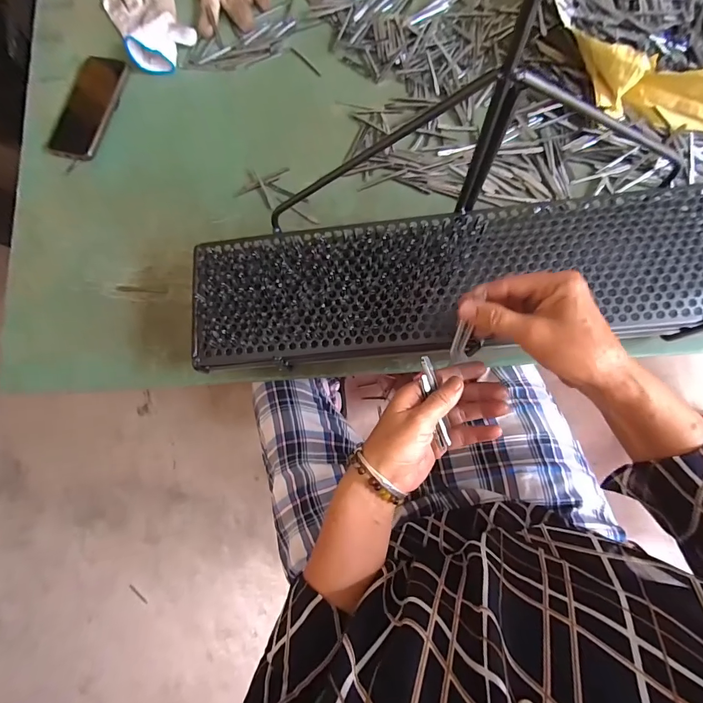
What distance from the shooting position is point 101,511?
3.717 ft

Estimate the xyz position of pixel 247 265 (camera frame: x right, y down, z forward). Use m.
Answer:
(-0.114, -0.094, 0.415)

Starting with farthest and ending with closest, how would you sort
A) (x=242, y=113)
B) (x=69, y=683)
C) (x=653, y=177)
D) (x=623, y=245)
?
1. (x=69, y=683)
2. (x=242, y=113)
3. (x=653, y=177)
4. (x=623, y=245)

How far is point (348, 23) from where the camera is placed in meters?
0.54

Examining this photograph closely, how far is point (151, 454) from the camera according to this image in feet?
3.66

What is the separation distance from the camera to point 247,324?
0.40 meters

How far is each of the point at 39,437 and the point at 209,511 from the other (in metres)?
0.56

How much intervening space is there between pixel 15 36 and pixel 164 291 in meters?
0.49

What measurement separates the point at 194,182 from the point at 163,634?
47.22 inches

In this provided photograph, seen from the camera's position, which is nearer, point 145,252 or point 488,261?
point 488,261

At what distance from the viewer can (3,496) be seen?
1.17m

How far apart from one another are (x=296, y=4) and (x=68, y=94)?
375 millimetres

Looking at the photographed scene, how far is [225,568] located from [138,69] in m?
1.12

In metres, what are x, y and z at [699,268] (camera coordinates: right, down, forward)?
(0.344, -0.082, 0.374)

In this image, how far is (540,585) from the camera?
0.28 m

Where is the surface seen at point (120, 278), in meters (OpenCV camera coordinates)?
(-0.311, -0.098, 0.509)

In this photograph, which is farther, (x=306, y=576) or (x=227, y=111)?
(x=227, y=111)

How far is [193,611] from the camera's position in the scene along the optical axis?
3.397 ft

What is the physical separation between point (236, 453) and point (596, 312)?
3.292ft

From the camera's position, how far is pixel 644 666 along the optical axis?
0.674ft

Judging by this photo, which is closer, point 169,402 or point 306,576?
point 306,576

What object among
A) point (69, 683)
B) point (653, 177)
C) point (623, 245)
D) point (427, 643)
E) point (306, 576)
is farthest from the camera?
point (69, 683)

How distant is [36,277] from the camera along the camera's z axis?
516 millimetres
